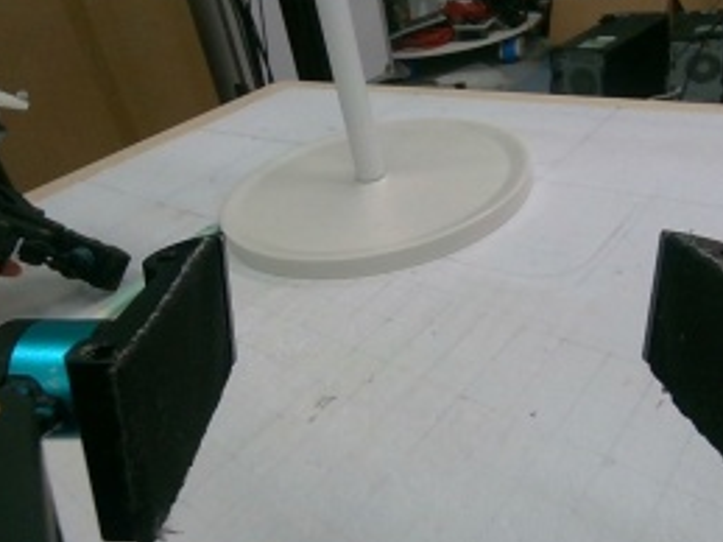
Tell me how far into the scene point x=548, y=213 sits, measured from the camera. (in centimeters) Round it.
Depth: 34 cm.
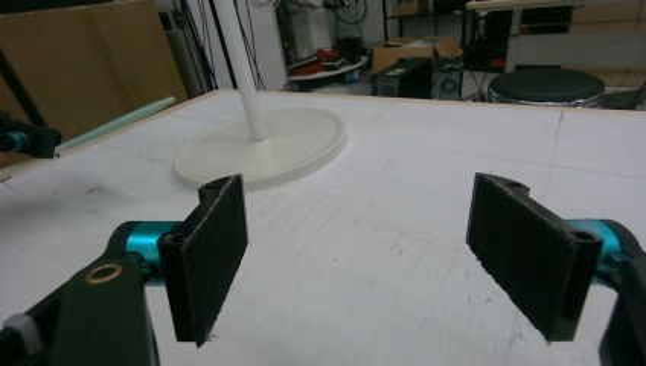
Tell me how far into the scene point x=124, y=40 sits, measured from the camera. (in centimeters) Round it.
Depth: 178 cm.
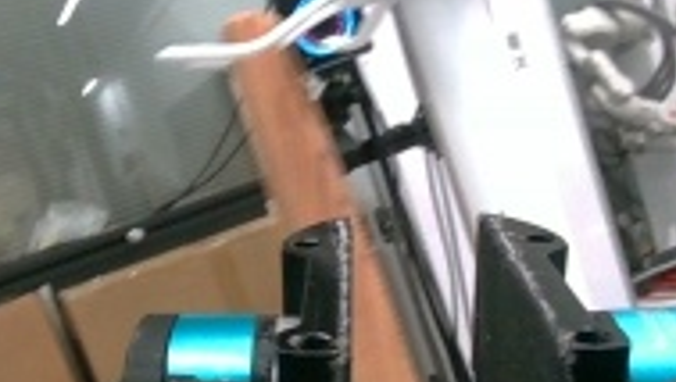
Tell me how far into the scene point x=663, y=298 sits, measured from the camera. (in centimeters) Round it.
Depth: 269 cm.
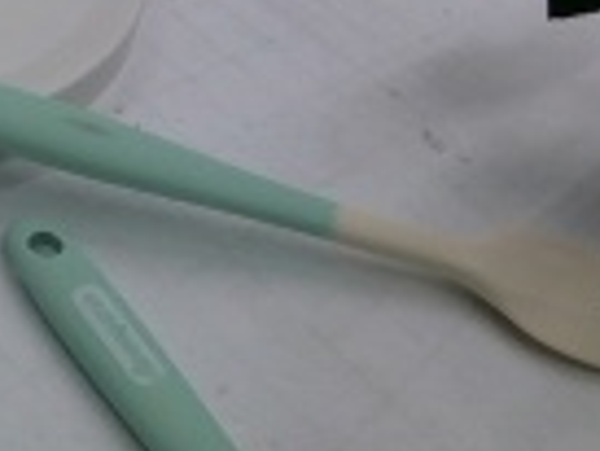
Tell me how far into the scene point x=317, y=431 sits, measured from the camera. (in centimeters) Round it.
Depth: 19 cm.
